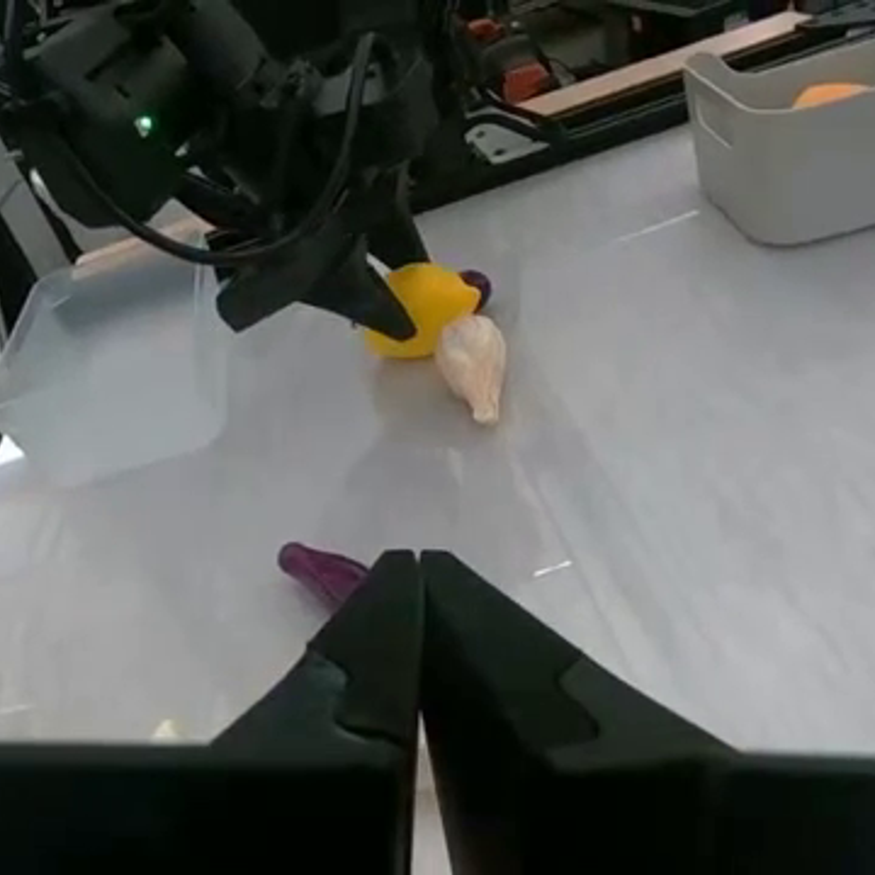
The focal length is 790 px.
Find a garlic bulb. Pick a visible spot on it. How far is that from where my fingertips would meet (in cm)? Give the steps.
Where the fingertips would meet: pixel (422, 574), depth ≈ 10.9 cm
Garlic bulb: pixel (472, 348), depth ≈ 39.8 cm
Forward = object depth − fingertip depth = 39.8 − 10.9 = 28.9 cm
Right of the fingertips ≈ 5.3 cm
Down from the fingertips ≈ -6.5 cm
Straight-line distance = √(forward² + right² + down²) = √(28.9² + 5.3² + (-6.5)²) = 30.1 cm
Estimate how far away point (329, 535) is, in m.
0.366
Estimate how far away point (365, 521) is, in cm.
36.8
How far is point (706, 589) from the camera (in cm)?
28.6
